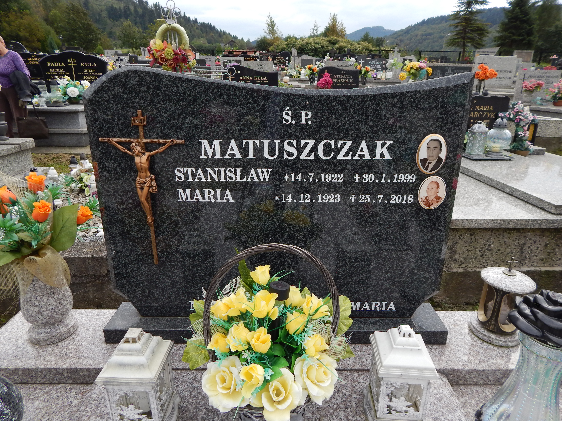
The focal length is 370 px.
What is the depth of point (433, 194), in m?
1.11
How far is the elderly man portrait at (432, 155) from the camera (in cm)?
108.6
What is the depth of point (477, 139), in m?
2.31
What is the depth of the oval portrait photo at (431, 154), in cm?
108.6
